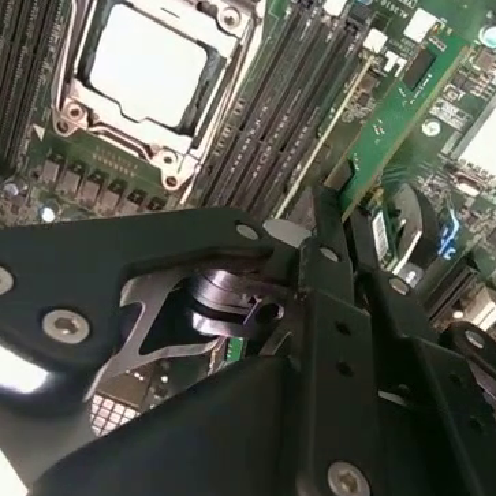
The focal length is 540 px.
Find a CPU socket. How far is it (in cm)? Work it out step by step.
Position in the image: (160, 49)
Opposite edges: (65, 35), (236, 94)
Span in pixels = sqrt((236 - 65)**2 + (94 - 35)**2) = 181 px
Actual span ~ 7.6 cm
Distance = focal length * actual span / span in pixels = 540 * 7.6 / 181 = 22.7 cm
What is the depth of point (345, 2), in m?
0.202
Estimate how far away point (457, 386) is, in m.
0.094
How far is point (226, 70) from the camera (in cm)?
23.1
